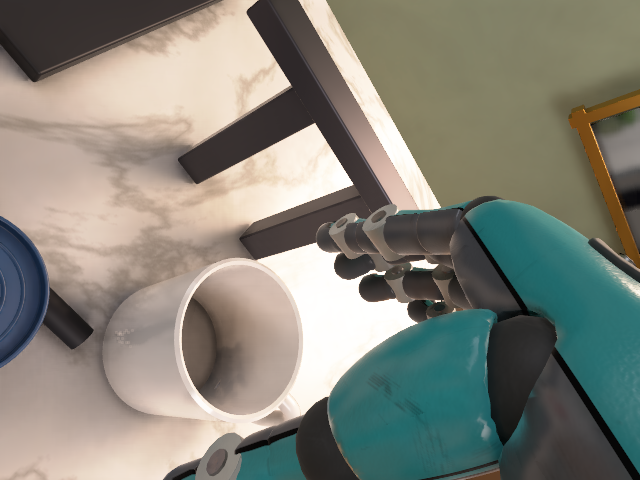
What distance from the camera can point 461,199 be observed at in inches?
72.19

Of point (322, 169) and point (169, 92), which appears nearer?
point (169, 92)

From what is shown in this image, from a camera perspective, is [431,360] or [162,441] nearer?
[431,360]

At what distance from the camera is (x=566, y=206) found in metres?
1.67

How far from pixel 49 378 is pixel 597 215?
5.925 feet

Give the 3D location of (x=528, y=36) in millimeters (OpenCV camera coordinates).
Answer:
(636, -621, 1388)

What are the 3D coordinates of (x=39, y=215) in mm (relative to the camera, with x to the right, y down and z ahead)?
(-168, -15, 272)

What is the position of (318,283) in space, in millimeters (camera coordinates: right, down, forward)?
(-1, 42, 444)

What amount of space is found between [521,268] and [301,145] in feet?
1.39

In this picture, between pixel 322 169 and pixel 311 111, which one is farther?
pixel 322 169

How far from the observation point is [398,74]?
163.0 centimetres

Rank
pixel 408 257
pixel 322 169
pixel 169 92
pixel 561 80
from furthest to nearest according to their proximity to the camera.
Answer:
1. pixel 561 80
2. pixel 322 169
3. pixel 169 92
4. pixel 408 257

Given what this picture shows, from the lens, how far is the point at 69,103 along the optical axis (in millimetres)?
301

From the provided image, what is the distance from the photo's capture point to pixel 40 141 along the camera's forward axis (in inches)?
11.10

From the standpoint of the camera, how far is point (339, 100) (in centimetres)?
27.1

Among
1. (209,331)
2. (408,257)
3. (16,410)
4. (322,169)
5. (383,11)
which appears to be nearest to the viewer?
(408,257)

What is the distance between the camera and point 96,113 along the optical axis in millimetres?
313

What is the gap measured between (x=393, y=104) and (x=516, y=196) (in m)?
0.58

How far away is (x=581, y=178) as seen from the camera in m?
1.58

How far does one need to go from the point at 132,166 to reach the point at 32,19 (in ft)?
0.34

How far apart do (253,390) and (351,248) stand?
0.19m

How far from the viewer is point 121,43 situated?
0.33 meters

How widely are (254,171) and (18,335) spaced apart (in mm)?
262
